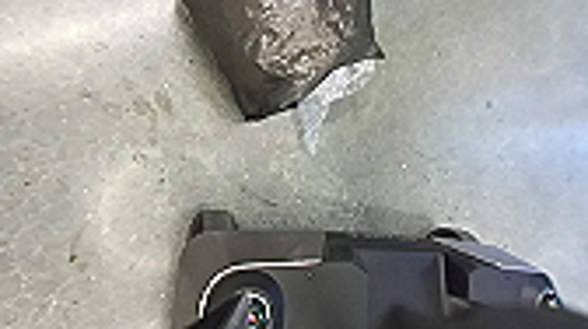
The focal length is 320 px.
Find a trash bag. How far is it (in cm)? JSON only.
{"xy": [281, 40], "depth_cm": 48.6}
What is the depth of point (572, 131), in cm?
108.9
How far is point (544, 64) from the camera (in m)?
1.02
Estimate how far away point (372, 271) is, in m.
0.53
